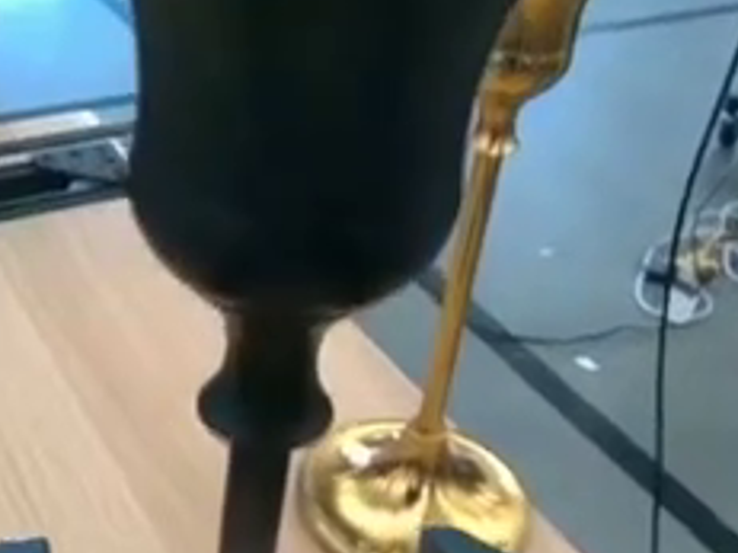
(1) Tell me how far into the scene point (512,311) sits, measured from the camera.
a. 1.35 meters b. 2.20 meters
Solution: b. 2.20 meters
(2) How far is point (372,84) located from point (579,468)?
a. 7.37 meters b. 1.80 meters c. 3.65 meters d. 0.89 meters
Solution: b. 1.80 meters
(3) distance camera point (36,4)
a. 3.46 meters b. 1.91 meters c. 1.05 meters
Solution: a. 3.46 meters
(4) Tell me how far it is between point (714,311) and point (512,311).
a. 0.41 meters b. 0.67 meters c. 1.76 meters d. 1.08 meters
Solution: a. 0.41 meters
(5) How far is point (36,4) away from point (375,39)?
a. 7.35 meters b. 3.68 meters c. 29.39 meters d. 14.70 meters
Solution: b. 3.68 meters
(6) What's the camera depth reading for point (579,468)?
a. 2.96 meters b. 0.69 meters c. 1.82 meters d. 1.12 meters
Solution: c. 1.82 meters
